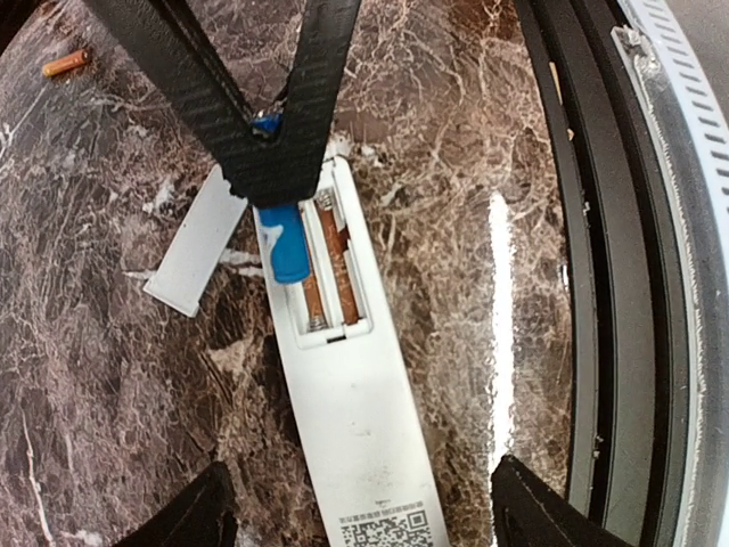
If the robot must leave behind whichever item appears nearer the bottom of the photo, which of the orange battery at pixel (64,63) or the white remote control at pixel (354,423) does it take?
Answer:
The orange battery
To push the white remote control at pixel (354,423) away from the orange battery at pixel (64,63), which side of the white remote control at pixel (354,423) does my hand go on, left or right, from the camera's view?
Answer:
Left
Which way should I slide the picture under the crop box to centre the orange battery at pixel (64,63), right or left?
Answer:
Right
